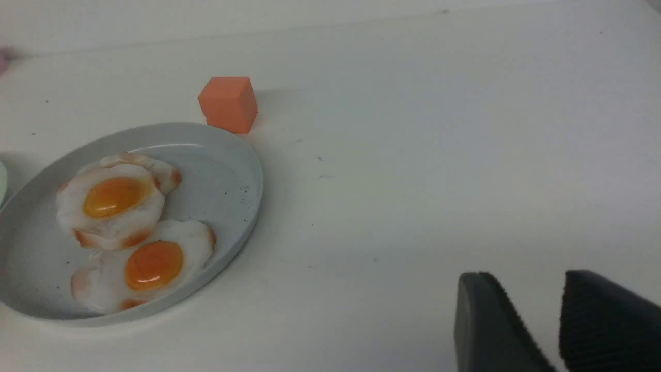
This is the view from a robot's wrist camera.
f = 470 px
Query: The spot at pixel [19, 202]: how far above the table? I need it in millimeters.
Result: It's 15 millimeters up.
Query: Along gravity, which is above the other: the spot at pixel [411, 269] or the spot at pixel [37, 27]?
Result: It's the spot at pixel [37, 27].
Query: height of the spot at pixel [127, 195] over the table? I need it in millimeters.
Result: It's 20 millimeters up.
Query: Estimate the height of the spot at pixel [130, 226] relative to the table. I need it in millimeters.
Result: It's 19 millimeters up.
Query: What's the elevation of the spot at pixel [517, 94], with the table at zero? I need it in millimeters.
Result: Its height is 0 millimeters.
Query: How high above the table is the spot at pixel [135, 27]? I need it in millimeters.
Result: It's 17 millimeters up.
